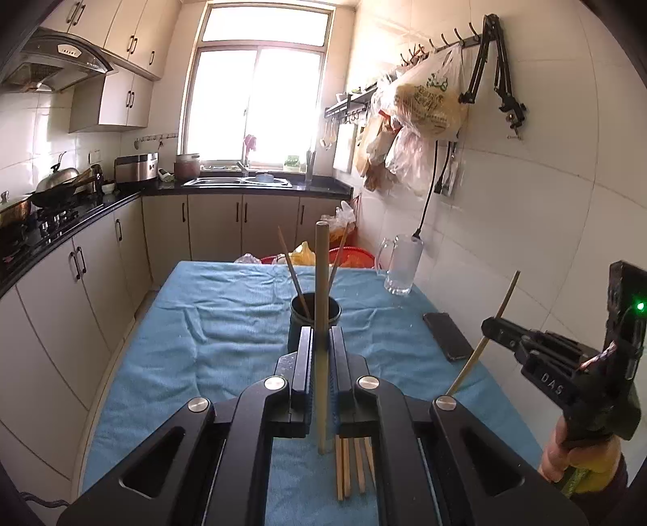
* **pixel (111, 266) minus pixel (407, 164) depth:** 19.3 cm
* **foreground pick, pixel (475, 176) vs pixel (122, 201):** Pixel (475, 176)
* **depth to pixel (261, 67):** 153.8 cm
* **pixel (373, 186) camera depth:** 119.1 cm
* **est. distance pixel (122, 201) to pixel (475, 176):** 164.5 cm
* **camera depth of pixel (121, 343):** 105.1 cm
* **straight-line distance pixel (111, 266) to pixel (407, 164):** 148.8 cm
